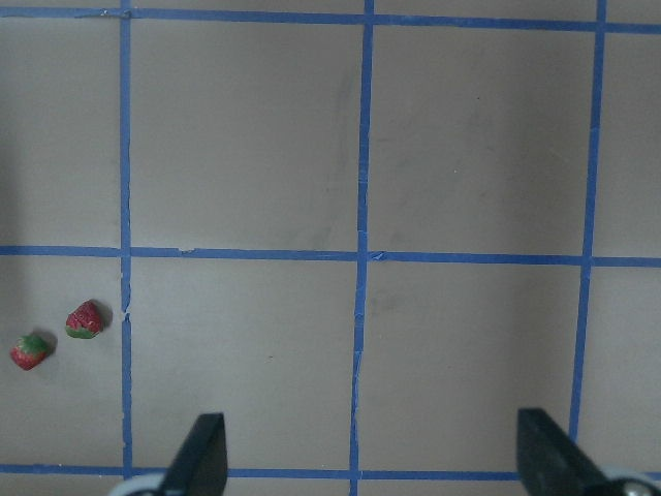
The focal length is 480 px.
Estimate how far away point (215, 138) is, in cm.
48.6
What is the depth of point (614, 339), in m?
0.512
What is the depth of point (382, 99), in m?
0.486
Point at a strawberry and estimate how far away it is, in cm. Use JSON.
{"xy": [84, 322], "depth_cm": 47.4}
